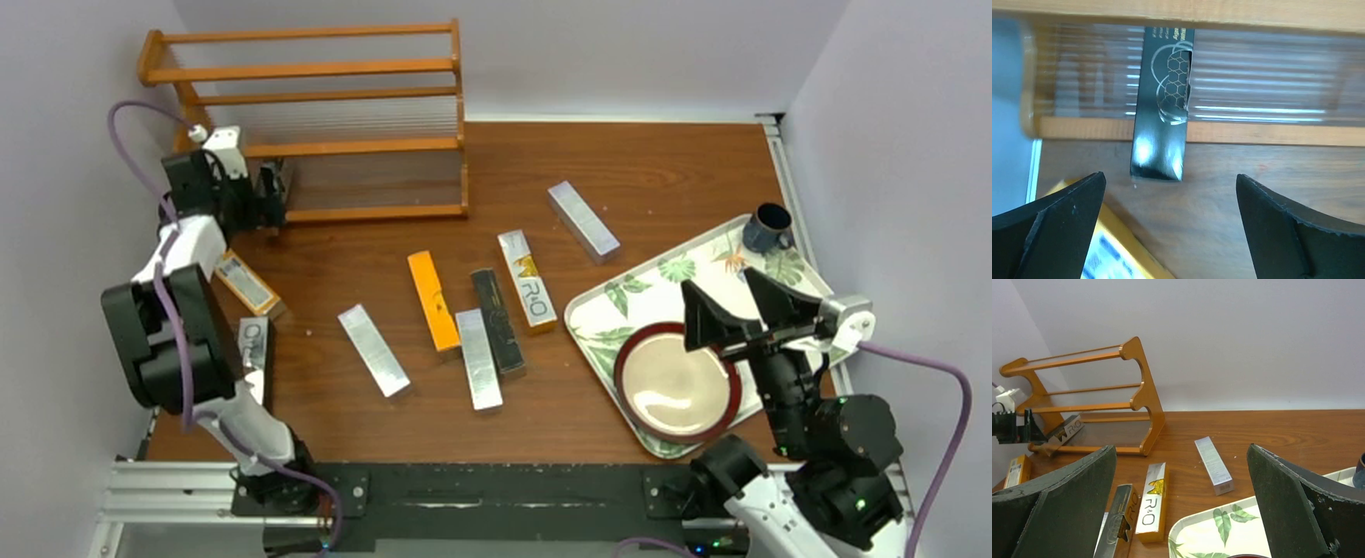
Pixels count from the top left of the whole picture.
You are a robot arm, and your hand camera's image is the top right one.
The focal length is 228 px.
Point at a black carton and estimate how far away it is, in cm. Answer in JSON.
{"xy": [1162, 116], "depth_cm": 17.0}
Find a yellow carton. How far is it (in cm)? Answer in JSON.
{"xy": [1108, 256], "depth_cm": 19.2}
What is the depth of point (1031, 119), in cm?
19.6
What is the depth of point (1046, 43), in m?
0.213
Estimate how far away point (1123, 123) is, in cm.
21.8
